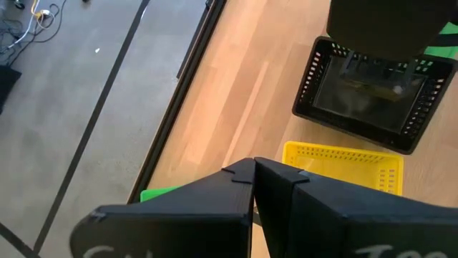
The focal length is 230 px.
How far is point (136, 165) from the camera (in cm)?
147.8
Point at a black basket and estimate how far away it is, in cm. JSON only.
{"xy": [348, 125], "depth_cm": 36.6}
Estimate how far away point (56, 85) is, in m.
1.89
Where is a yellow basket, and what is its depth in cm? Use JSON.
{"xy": [368, 168], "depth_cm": 37.1}
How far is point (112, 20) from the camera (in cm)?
186.2
